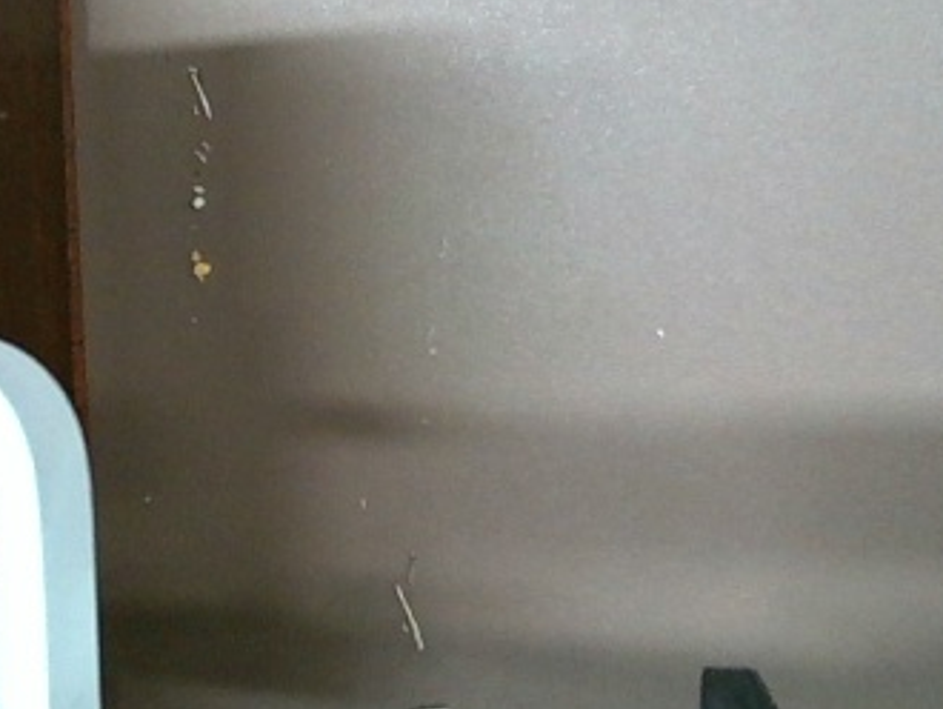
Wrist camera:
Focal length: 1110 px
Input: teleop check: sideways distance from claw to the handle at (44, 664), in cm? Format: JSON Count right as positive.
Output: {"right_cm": -3.7}
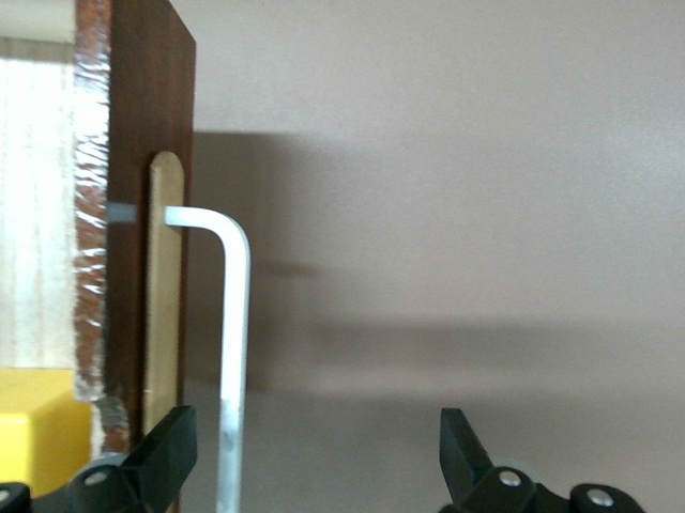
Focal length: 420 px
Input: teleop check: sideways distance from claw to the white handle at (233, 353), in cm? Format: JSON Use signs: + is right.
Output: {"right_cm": -3.1}
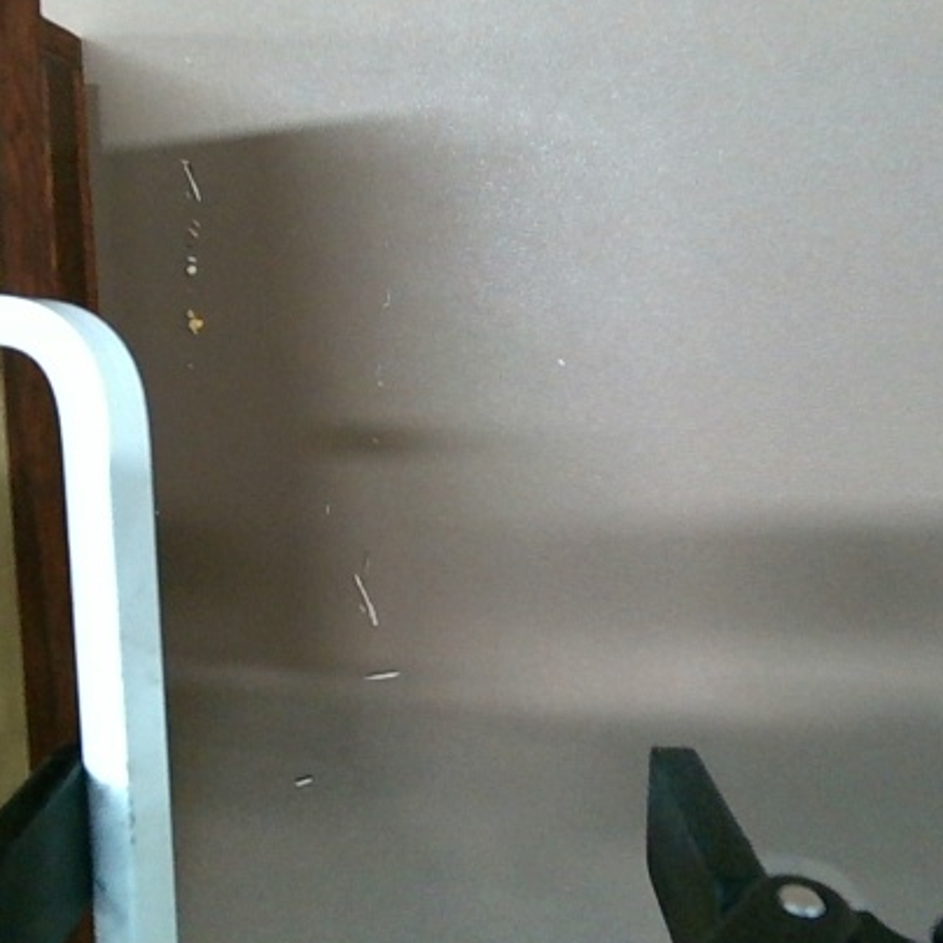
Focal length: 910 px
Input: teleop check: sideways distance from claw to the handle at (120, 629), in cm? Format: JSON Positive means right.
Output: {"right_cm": -3.6}
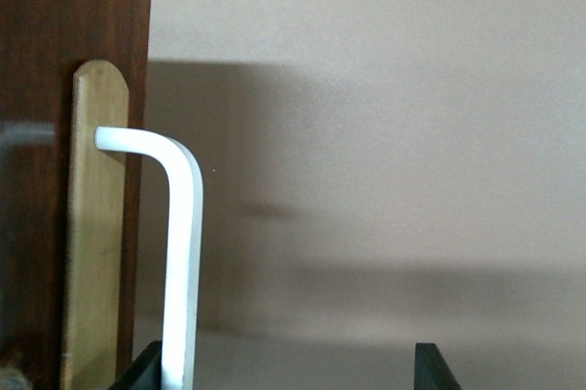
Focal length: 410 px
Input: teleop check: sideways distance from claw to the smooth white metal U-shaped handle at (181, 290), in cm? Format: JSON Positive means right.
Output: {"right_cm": -3.4}
